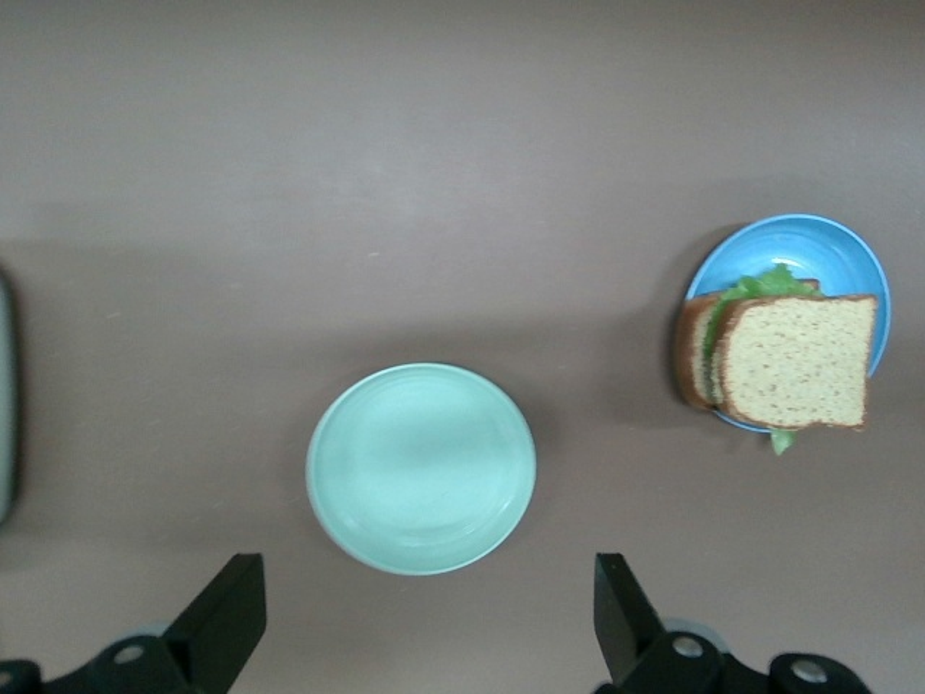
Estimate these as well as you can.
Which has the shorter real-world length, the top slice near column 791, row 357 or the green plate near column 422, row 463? The top slice.
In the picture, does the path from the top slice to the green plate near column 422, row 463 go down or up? Down.
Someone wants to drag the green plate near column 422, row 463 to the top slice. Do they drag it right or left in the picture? Right.
